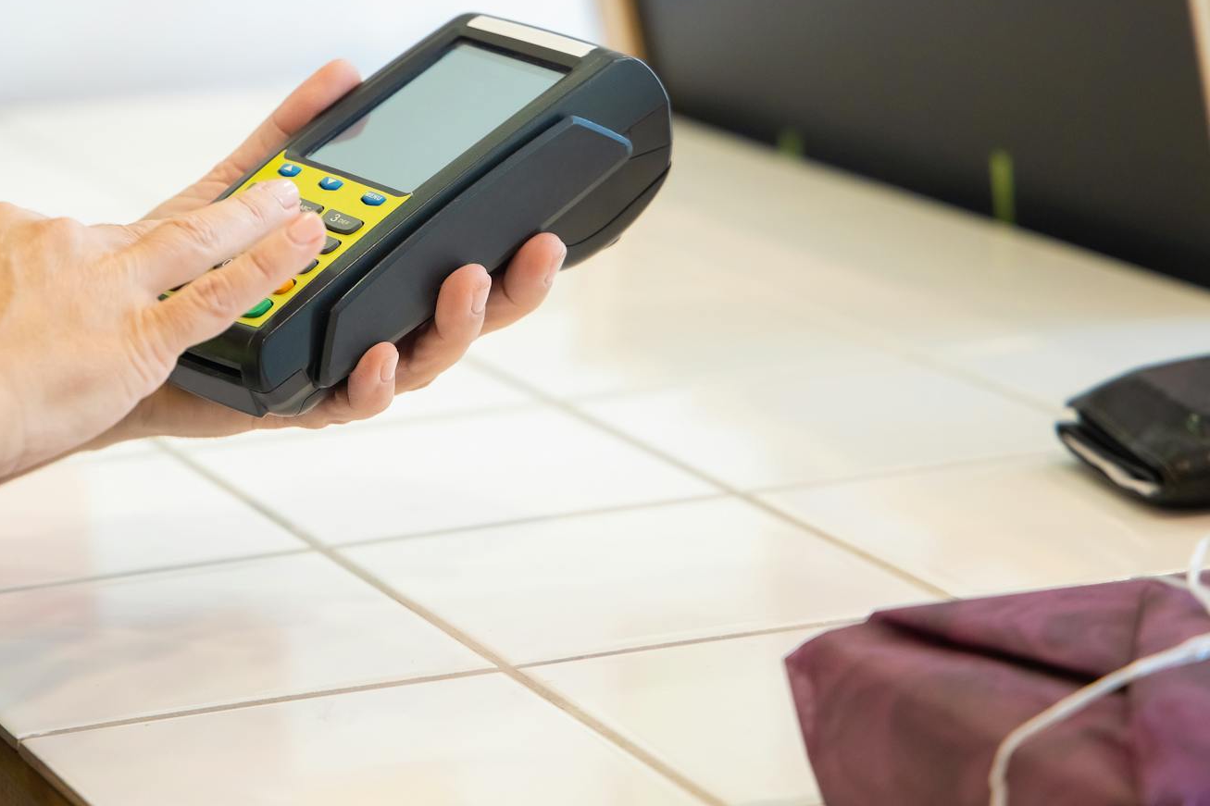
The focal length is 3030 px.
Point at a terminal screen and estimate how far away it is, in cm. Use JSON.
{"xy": [435, 116], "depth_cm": 102.7}
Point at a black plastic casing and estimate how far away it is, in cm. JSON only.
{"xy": [454, 212], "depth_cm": 97.5}
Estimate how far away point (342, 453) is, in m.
1.154
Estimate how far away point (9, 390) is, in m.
0.867
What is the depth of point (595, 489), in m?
1.104
